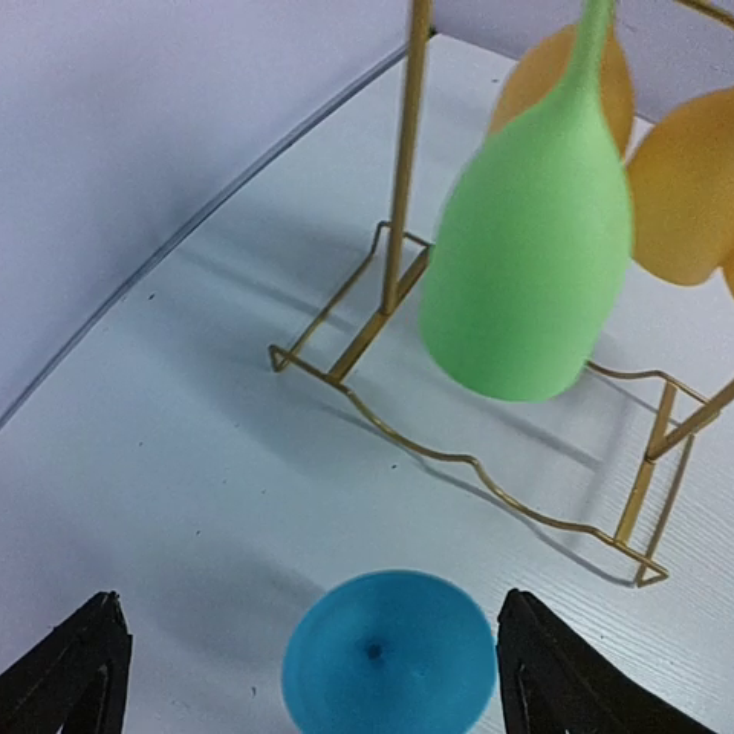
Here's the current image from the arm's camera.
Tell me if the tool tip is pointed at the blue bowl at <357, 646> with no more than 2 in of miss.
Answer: Nope.
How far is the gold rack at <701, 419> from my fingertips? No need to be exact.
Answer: About 12 in.
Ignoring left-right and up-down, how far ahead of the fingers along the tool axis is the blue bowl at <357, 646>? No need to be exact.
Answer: About 3 in.
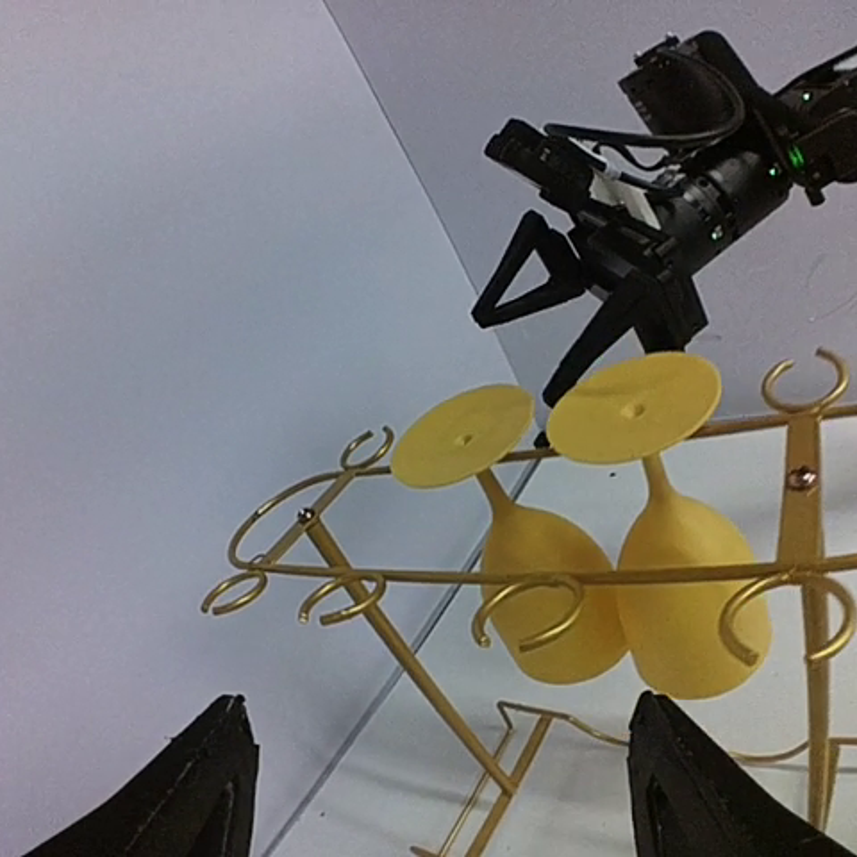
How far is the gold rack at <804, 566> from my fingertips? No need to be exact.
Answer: About 4 in.
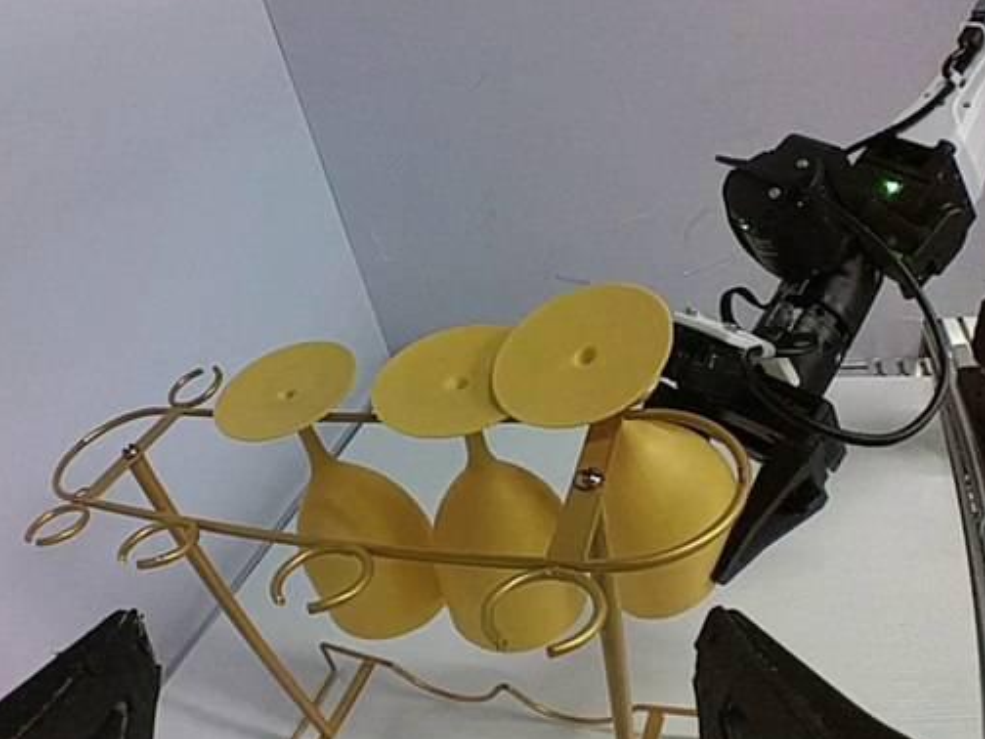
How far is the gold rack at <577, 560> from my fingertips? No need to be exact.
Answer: About 4 in.
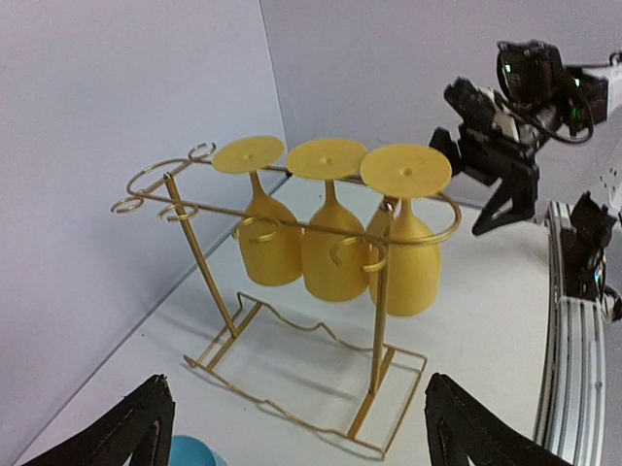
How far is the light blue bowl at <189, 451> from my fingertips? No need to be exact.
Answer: About 11 in.
